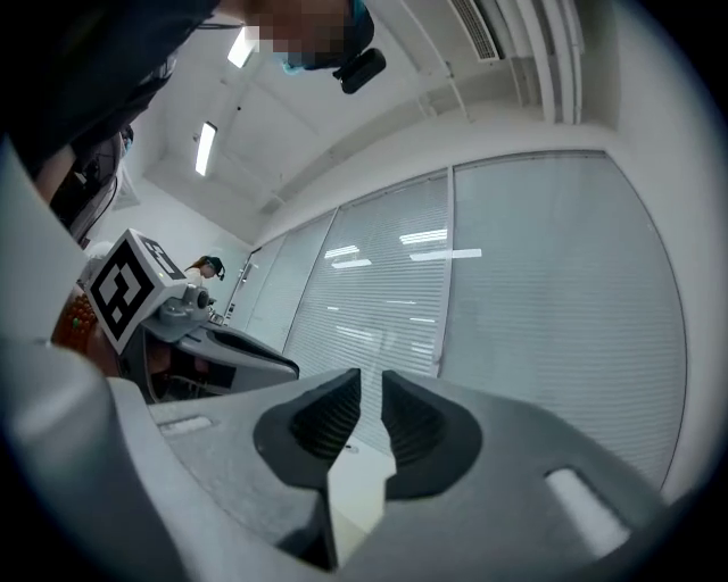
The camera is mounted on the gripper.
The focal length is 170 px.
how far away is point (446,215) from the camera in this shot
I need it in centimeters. I'd estimate 87.7 centimeters.
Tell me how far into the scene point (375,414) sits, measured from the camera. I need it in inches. About 25.3 inches.
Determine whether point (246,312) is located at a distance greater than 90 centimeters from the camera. Yes.
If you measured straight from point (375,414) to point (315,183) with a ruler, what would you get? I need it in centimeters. I get 327.0 centimeters.
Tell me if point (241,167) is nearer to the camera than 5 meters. Yes.
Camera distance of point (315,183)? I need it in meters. About 2.702 meters from the camera.
